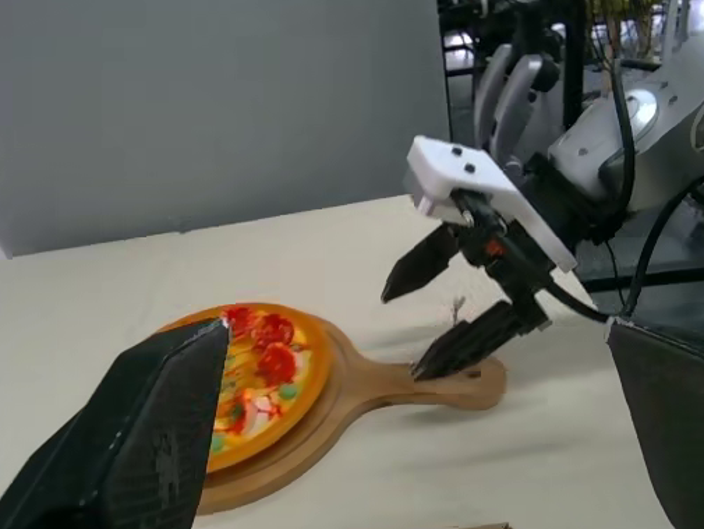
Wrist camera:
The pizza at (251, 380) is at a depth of 14.6 inches.
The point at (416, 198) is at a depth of 10.5 inches.
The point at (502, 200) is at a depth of 10.2 inches.
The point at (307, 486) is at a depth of 12.5 inches.
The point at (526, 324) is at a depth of 11.8 inches.
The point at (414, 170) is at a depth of 10.4 inches.
